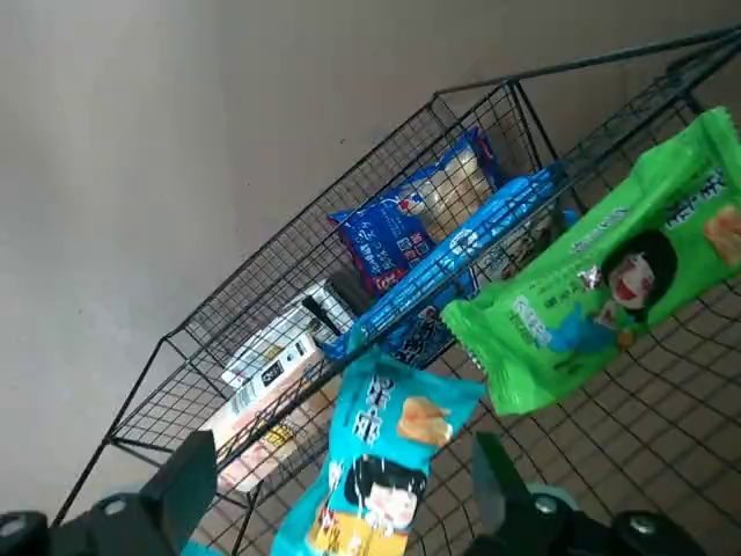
- TCP correction for the cyan bag located at (371, 463): right by 0.8 centimeters, down by 1.3 centimeters
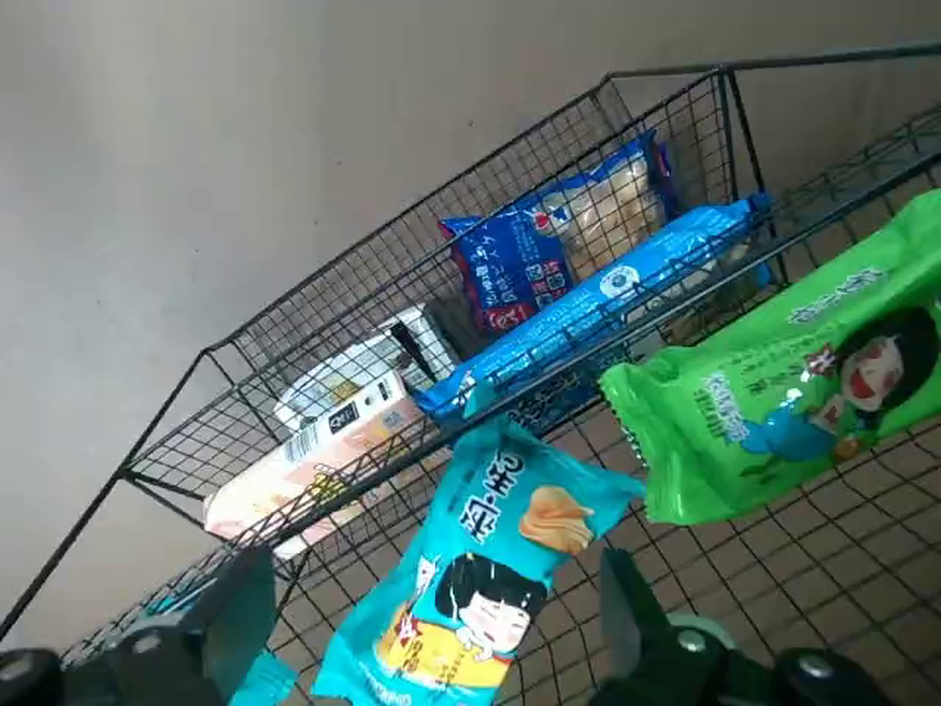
- TCP correction for the green bag located at (793, 384): right by 8.8 centimeters, up by 4.9 centimeters
